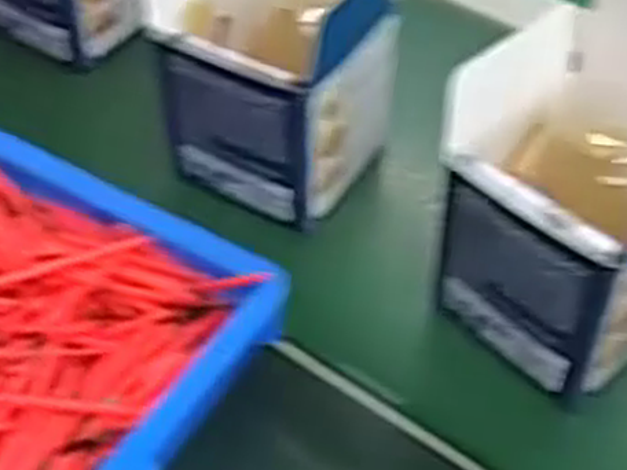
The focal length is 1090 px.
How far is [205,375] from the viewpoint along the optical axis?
413mm

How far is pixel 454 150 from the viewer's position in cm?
43.1

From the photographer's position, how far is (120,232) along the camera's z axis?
467mm

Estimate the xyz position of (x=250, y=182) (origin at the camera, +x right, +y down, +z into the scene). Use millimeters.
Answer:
(-30, -26, 520)

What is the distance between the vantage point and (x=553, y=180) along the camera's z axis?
0.45 meters

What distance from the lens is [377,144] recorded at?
21.87 inches

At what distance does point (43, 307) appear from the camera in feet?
1.44

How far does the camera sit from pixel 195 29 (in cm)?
50.7

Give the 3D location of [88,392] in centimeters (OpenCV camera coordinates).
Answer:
(-8.8, 6.1, 42.4)

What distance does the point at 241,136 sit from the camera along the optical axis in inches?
19.92

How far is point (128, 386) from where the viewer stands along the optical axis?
43.1cm

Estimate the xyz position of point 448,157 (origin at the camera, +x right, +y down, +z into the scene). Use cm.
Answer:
(5.4, -3.1, 43.3)
